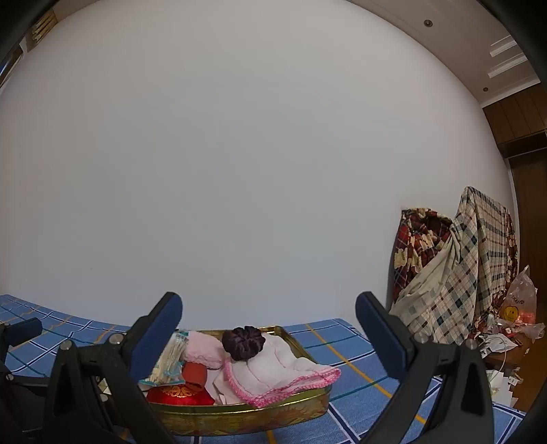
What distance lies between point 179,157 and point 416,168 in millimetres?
784

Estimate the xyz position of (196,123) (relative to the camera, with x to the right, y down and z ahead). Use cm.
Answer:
(-17.6, -27.1, 45.1)

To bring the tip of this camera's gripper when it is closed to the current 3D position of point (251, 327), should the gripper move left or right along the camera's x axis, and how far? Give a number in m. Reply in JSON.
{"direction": "left", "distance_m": 0.027}

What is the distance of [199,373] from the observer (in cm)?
24.4

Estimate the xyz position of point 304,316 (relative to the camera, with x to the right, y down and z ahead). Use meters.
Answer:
(0.098, 0.221, 0.514)

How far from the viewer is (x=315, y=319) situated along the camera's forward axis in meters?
0.521

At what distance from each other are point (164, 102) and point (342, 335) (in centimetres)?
72.8

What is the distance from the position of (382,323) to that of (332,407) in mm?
222

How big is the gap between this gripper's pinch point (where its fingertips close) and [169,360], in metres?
0.214

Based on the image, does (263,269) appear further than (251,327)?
Yes

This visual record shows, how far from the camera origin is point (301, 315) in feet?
1.681

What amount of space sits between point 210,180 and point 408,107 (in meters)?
0.837

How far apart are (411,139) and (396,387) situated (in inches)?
31.68

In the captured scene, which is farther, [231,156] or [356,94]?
[356,94]

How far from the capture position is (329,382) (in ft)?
0.619

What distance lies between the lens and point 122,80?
0.384 meters

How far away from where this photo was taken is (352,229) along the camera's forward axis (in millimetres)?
546

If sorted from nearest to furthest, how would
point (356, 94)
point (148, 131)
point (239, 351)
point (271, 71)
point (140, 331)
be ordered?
point (140, 331) < point (239, 351) < point (148, 131) < point (271, 71) < point (356, 94)

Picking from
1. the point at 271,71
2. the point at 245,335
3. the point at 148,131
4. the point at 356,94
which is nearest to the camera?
the point at 245,335

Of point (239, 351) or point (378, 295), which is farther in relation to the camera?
point (378, 295)

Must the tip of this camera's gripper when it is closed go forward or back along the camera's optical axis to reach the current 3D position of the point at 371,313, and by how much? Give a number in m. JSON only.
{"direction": "back", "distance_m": 0.046}

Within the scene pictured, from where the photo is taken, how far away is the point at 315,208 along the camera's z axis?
0.521 meters

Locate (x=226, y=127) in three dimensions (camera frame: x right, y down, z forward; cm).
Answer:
(-10.1, -26.0, 46.7)

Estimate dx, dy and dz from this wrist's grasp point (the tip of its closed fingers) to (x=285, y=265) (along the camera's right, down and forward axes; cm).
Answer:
(4.4, 4.5, 37.6)

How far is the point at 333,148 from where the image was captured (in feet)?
1.740

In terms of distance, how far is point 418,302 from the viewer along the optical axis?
1.495ft

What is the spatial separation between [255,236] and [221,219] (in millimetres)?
89
